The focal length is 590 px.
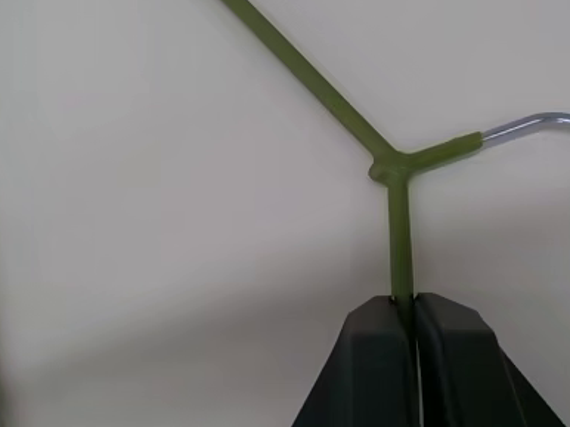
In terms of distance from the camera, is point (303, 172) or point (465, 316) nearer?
point (465, 316)

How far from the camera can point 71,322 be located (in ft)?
0.355

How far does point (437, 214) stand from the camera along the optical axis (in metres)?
0.108

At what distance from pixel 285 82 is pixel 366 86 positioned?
0.65 inches

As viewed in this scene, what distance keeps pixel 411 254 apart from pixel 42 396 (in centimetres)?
7.0

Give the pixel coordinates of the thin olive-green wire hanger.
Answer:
[307, 76]

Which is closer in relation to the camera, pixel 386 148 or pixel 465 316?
pixel 465 316

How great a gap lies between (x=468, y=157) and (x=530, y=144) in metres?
0.013

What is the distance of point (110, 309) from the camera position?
0.356ft

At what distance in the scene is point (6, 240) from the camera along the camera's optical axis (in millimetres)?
115

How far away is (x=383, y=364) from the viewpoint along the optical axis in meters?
0.070

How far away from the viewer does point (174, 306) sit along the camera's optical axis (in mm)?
107

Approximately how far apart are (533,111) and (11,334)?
0.356 feet

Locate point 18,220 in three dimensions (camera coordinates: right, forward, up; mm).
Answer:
(-50, 116, -2)

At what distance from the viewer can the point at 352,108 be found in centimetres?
11.4

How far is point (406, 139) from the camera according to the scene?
0.373 feet

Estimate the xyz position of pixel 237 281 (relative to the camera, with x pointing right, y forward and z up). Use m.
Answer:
(-0.009, 0.108, -0.013)
